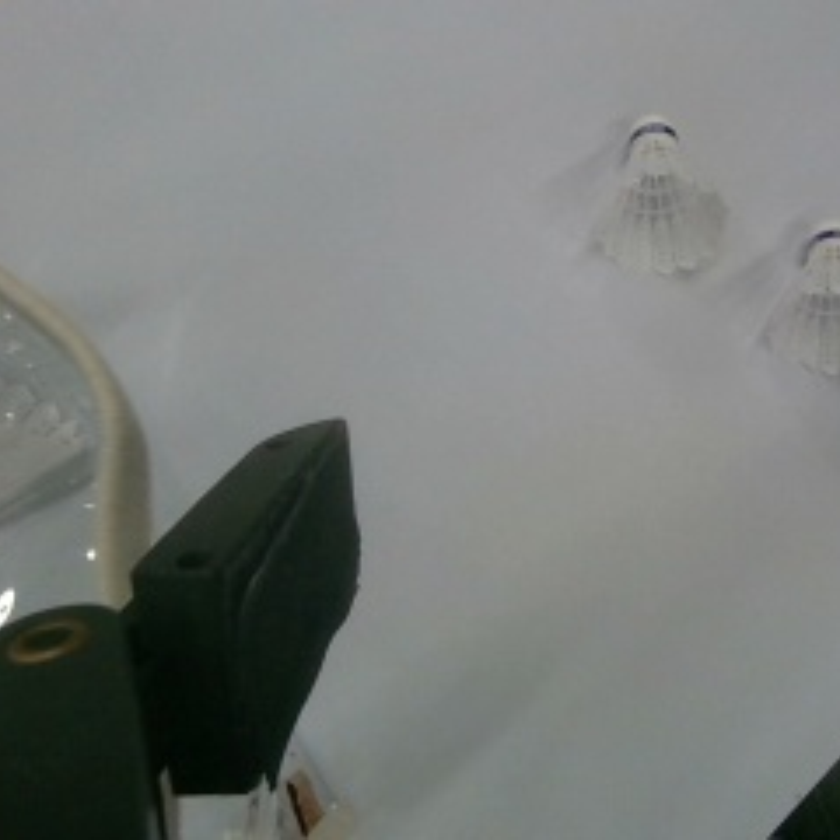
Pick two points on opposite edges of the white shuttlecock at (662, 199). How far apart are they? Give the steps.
True size ≈ 5.2 cm
Edge pixels: (623, 186), (723, 220)
Size in pixels = √((723 - 623)² + (220 - 186)²) = 106 px
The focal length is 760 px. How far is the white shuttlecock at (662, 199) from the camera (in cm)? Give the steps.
Depth = focal length × true size / size in pixels = 760 × 5.2 / 106 = 37.3 cm
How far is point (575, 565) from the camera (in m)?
0.340
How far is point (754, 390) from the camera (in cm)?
38.7
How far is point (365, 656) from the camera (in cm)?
30.7
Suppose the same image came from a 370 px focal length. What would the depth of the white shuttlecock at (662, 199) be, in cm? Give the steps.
Depth = focal length × true size / size in pixels = 370 × 5.2 / 106 = 18.2 cm
